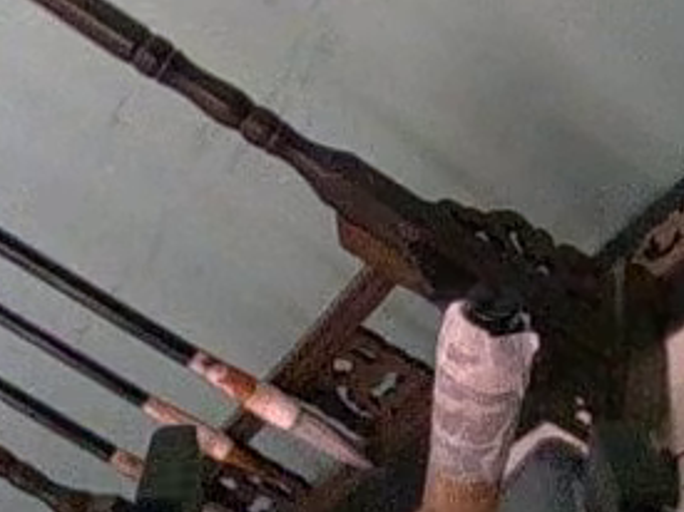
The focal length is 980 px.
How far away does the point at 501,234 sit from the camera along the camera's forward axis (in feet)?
1.111

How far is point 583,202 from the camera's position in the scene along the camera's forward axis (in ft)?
1.421

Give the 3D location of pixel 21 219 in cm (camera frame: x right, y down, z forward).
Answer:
(-17.6, -2.1, 54.1)

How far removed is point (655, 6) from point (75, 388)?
0.422 m

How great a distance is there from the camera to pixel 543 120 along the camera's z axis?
0.410 meters

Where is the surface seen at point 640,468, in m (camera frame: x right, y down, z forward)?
(0.046, 0.033, 0.156)

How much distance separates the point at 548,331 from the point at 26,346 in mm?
386

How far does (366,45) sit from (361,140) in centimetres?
5.1

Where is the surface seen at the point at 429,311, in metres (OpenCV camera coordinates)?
(0.042, 0.026, 0.480)

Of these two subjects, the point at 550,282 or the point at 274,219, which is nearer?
the point at 550,282

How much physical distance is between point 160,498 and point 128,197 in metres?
0.372

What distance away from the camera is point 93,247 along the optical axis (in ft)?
1.771

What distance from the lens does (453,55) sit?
0.400 metres

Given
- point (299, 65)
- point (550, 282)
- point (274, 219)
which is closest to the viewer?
point (550, 282)

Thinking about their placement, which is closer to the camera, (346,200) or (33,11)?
(346,200)

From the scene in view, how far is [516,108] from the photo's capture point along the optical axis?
410 mm

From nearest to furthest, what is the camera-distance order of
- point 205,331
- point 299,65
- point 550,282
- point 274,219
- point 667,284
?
point 550,282, point 667,284, point 299,65, point 274,219, point 205,331

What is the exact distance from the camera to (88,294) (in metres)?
0.363

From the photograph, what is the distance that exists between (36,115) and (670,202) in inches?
11.98

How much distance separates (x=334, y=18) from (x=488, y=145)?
0.287ft

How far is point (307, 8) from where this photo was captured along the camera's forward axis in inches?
15.83

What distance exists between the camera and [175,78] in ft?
0.991

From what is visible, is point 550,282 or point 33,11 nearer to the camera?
point 550,282
